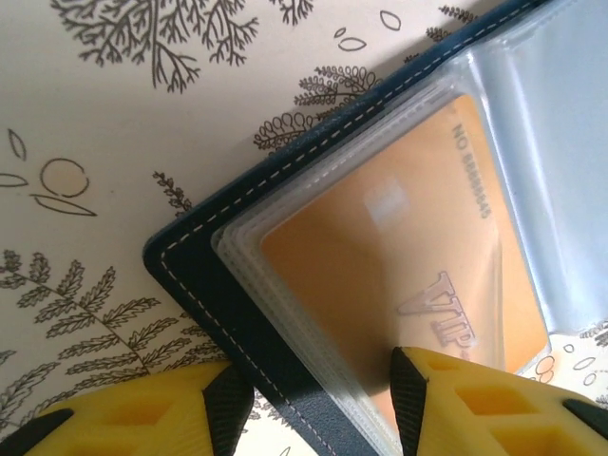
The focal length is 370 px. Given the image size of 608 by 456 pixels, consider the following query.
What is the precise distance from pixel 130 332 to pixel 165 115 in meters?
0.046

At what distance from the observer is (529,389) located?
0.066 meters

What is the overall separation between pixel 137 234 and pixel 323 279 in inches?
1.60

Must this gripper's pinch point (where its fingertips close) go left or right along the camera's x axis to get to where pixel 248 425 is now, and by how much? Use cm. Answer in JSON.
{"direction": "left", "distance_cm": 1.7}

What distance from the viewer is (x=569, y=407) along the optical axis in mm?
60

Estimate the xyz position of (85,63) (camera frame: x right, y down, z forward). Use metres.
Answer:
(-0.038, -0.028, 0.063)

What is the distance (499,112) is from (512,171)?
0.017 metres

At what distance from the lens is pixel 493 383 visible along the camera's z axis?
0.069 meters

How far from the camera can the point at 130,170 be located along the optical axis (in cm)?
7.0

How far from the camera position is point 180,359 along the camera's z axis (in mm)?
85

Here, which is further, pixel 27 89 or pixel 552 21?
pixel 552 21

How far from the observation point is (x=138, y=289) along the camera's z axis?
0.252ft

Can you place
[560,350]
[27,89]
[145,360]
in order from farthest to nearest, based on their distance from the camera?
[560,350], [145,360], [27,89]

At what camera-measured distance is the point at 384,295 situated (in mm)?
92

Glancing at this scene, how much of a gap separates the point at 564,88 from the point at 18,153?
123mm

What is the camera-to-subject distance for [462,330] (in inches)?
4.12

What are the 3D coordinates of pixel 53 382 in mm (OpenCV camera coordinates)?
(-53, 32, 76)

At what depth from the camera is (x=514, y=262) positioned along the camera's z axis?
10.6 centimetres

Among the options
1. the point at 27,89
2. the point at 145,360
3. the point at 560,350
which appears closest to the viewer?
the point at 27,89

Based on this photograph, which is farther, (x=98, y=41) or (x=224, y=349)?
(x=224, y=349)

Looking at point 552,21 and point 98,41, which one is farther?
point 552,21

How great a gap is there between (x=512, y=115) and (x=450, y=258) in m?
0.039

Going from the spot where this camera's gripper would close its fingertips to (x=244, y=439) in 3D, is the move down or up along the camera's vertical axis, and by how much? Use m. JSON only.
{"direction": "down", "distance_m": 0.022}

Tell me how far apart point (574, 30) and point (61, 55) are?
11.3 centimetres

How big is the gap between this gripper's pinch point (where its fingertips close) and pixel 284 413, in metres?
0.016

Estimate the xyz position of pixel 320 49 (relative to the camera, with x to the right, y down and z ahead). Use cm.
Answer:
(0.3, -3.7, 7.5)

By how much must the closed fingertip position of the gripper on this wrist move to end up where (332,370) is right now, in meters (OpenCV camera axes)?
(0.005, 0.002, 0.000)
